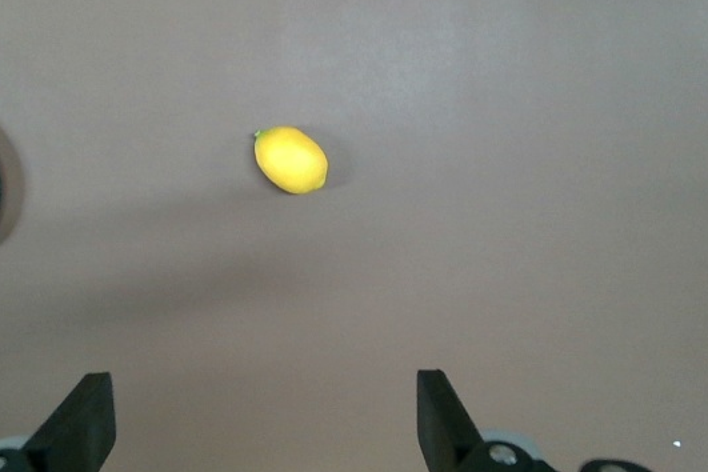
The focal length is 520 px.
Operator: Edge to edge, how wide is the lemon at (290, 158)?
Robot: About 76 mm across.
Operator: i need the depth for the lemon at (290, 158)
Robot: Estimated at 554 mm.
